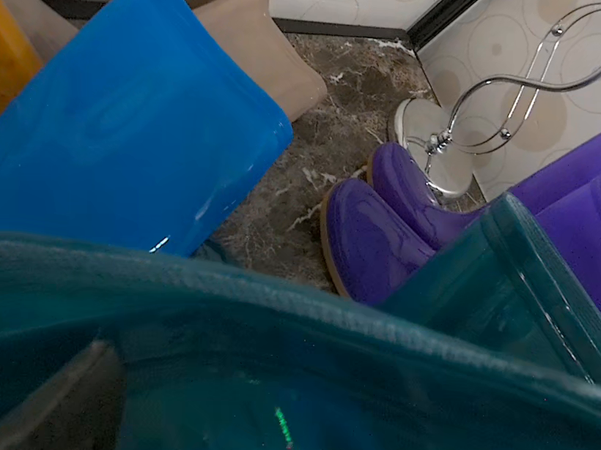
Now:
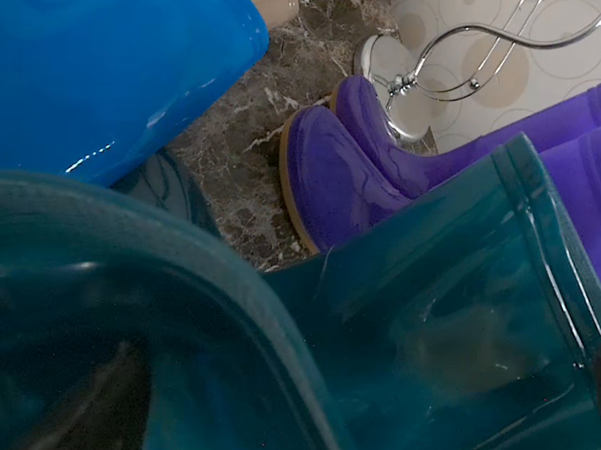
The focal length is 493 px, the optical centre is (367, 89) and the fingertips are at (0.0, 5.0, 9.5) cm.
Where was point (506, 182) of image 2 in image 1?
[494, 245]
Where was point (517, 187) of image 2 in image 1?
[504, 249]
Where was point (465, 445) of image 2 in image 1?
out of view
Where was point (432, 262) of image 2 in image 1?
[446, 319]
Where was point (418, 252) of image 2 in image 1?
[432, 310]
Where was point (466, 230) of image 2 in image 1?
[468, 290]
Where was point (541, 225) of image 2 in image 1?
[534, 283]
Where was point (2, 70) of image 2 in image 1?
[70, 194]
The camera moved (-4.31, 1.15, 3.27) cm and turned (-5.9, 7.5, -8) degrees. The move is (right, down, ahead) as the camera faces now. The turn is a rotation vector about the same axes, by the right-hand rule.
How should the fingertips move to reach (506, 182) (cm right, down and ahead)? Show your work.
In image 1: (494, 245)
Lens distortion: small
With the camera's turn undone = (494, 245) rotated by (5.9, -7.5, 8) degrees = (407, 199)
Parallax in x = 407 - 506 = -99 px
Pixels from centre = 407 - 367 = 40 px
Depth = (focal length · move right - pixels from centre · move ahead) / parallax = (493 · (-4.31) - 40 · 3.27) / (-99) = (-2124.83 - 130.8) / (-99) = -2255.63 / (-99) = 22.8 cm
Right of the camera ≈ 6.4 cm
Down from the camera ≈ 4.0 cm
From the fingertips = (right, down, depth) - fingertips = (6.4, 4.0, 22.8) - (0.0, 5.0, 9.5) = (6.4, -1.0, 13.3) cm
Between the fingers? no
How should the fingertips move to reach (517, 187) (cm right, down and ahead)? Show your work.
In image 1: (504, 249)
Lens distortion: small
With the camera's turn undone = (504, 249) rotated by (5.9, -7.5, 8) degrees = (415, 204)
Parallax in x = 415 - 517 = -102 px
Pixels from centre = 415 - 367 = 48 px
Depth = (focal length · move right - pixels from centre · move ahead) / parallax = (493 · (-4.31) - 48 · 3.27) / (-102) = (-2124.83 - 156.96) / (-102) = -2281.79 / (-102) = 22.4 cm
Right of the camera ≈ 6.8 cm
Down from the camera ≈ 4.2 cm
From the fingertips = (right, down, depth) - fingertips = (6.8, 4.2, 22.4) - (0.0, 5.0, 9.5) = (6.8, -0.8, 12.9) cm
Between the fingers? no
